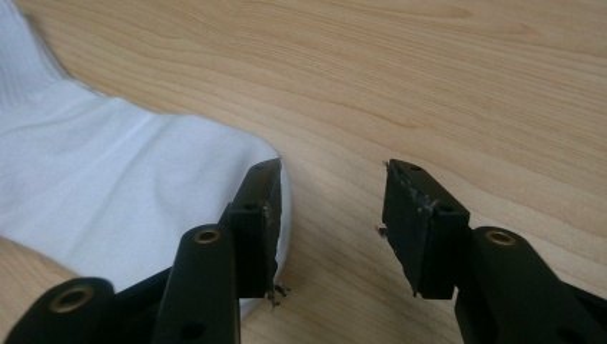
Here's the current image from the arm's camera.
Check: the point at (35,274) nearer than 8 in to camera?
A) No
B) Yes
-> B
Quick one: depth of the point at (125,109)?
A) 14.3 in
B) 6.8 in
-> B
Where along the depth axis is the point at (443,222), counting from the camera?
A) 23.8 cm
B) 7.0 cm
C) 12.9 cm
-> B
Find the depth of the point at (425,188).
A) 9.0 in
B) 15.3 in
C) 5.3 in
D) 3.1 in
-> D
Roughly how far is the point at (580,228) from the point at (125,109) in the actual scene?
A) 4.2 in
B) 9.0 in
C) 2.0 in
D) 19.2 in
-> B
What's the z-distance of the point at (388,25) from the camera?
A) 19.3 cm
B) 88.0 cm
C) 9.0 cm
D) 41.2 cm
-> A
